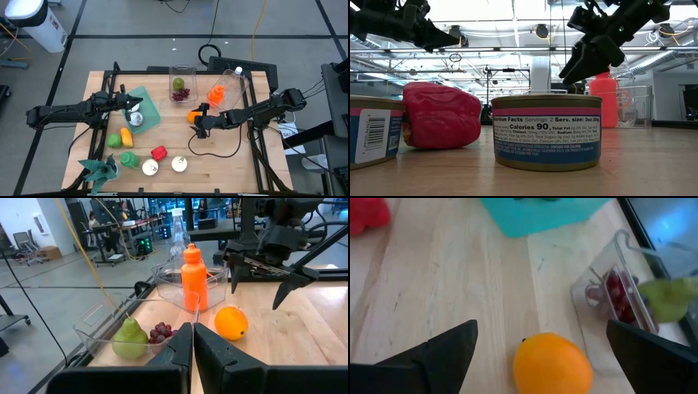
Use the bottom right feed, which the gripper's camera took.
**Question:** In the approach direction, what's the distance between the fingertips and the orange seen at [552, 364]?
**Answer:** Approx. 3 cm

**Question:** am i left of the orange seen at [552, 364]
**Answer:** Yes

